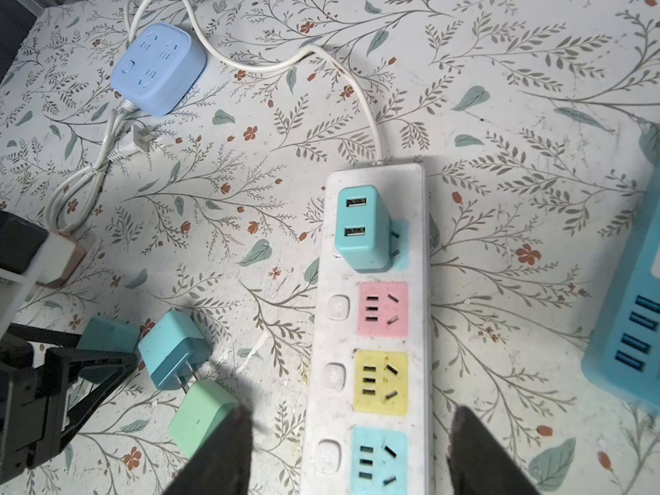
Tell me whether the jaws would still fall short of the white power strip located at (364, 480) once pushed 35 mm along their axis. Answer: Yes.
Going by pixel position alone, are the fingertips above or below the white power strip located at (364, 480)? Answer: Above.
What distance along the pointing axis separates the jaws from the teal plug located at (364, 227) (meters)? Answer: 0.120 m.
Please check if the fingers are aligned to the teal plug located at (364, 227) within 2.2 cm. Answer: Yes.
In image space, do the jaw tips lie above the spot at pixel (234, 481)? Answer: Yes.
